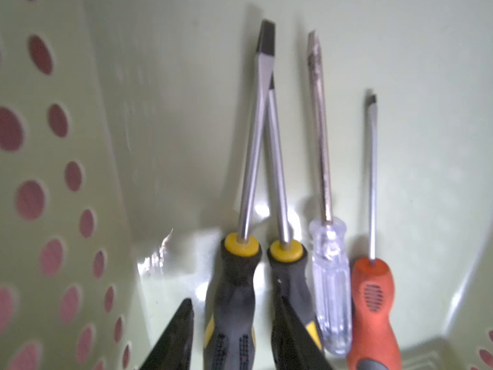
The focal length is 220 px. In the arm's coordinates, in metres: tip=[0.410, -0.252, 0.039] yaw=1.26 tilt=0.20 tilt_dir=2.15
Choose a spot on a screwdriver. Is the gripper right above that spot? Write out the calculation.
Screwdriver: at (374, 354)
Spot straight below the gripper: (237, 301)
Error right in the picture ≈ 0.069 m
Error up in the picture ≈ -0.038 m
Picture right, in the arm's axes = (cos(yaw), sin(yaw)) = (cos(1.26), sin(1.26)) = (0.306, 0.952)
Picture up, in the arm's axes = (-sin(yaw), cos(yaw)) = (-0.952, 0.306)
Move = error right × picture right + error up × picture up = 0.069 × (0.306, 0.952) + (-0.038) × (-0.952, 0.306) = (0.057, 0.054) m
Goal = tip + move = (0.410, -0.252) + (0.057, 0.054) = (0.467, -0.198) m
Distance to move = √(0.057² + 0.054²) = 0.079 m
Lined up (within 0.02 m)? 0.079 ≥ 0.02, so no
